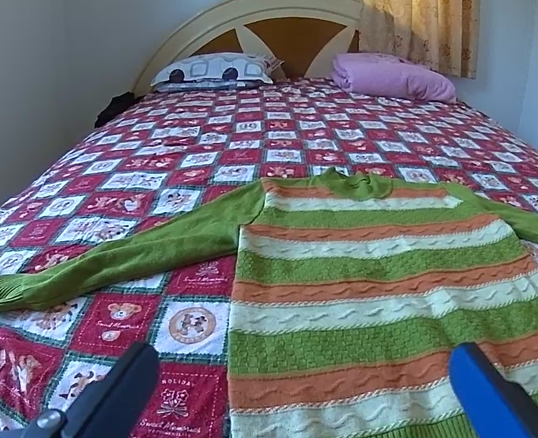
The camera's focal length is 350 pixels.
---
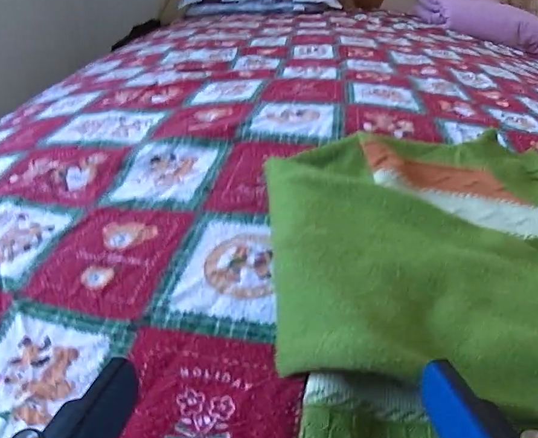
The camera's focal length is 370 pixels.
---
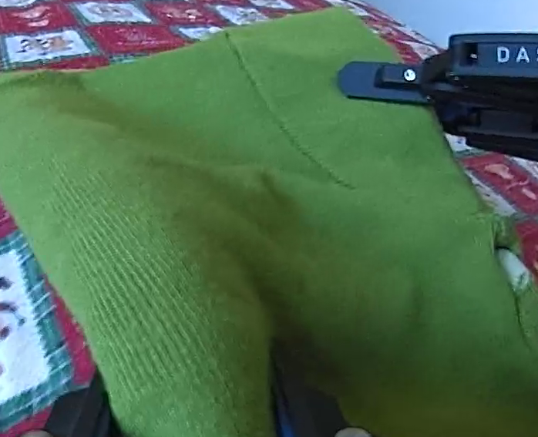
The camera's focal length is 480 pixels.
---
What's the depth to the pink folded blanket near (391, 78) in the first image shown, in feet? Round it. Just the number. 5
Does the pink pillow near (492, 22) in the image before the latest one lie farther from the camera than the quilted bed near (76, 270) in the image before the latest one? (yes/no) yes
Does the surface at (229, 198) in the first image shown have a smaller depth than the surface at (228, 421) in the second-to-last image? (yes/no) no
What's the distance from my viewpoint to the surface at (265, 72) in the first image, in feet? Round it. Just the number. 5
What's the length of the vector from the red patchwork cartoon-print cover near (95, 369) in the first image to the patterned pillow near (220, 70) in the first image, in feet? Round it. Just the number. 5
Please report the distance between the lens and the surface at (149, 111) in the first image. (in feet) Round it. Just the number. 4
